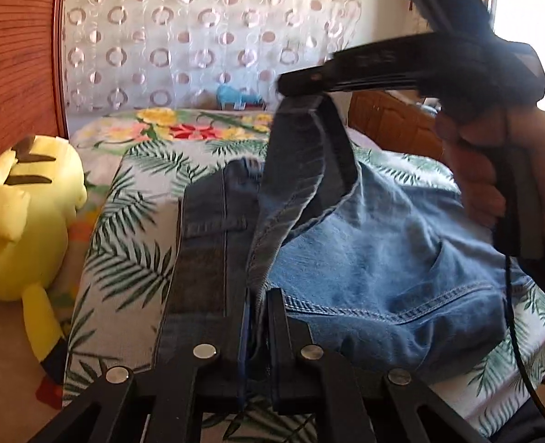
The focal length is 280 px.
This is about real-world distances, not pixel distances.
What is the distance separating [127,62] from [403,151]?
1922 mm

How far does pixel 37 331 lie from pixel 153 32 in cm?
185.5

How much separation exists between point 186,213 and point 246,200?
0.181ft

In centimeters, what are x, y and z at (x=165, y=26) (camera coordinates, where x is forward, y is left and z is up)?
(143.5, 67.6, 127.9)

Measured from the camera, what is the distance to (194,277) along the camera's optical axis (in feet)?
0.642

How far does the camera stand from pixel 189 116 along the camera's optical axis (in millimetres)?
1201

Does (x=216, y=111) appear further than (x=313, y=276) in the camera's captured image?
Yes

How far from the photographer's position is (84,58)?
1346 millimetres

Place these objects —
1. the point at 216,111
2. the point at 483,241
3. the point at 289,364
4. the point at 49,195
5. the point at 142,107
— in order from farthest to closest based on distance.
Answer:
the point at 142,107
the point at 216,111
the point at 49,195
the point at 483,241
the point at 289,364

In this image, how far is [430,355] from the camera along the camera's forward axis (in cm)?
15.4

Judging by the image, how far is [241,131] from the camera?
1.161m

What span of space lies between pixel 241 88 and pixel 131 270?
6.359ft

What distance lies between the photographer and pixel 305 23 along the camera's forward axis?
5.417 feet

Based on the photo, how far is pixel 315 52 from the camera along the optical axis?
1.801m

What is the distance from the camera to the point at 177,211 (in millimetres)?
275

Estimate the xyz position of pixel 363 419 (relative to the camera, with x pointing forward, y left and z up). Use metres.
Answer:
(0.050, -0.021, -0.044)

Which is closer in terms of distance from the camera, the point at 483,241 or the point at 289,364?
the point at 289,364

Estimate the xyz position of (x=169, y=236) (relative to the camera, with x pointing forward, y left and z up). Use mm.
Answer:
(246, 93, -13)

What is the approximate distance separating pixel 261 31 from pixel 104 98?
1.175 m

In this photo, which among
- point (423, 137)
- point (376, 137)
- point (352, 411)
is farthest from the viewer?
point (376, 137)

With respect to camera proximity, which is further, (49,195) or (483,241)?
(49,195)

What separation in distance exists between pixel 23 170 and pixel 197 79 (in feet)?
5.342

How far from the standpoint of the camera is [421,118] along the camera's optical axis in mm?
1503
